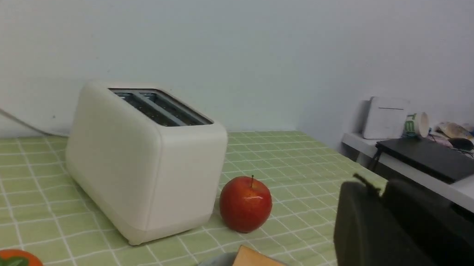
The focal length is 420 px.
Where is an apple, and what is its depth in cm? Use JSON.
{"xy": [244, 198], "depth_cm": 60.4}
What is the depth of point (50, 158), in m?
0.696
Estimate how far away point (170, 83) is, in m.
0.906
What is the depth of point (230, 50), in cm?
95.8
